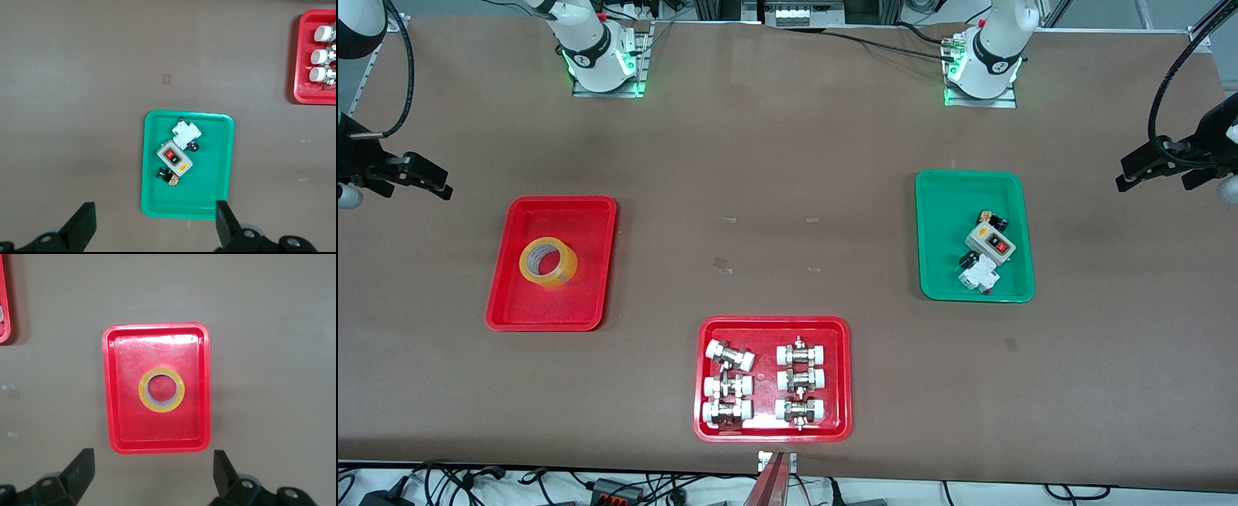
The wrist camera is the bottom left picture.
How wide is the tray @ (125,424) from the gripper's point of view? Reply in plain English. Around 26.4 centimeters across.
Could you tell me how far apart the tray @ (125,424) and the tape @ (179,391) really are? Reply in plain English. Just about 18.2 centimeters.
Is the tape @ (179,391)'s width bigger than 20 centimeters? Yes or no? No
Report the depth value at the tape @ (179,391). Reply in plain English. 49.5 centimeters, roughly.
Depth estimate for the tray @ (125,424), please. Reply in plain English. It's roughly 55.2 centimeters from the lens.
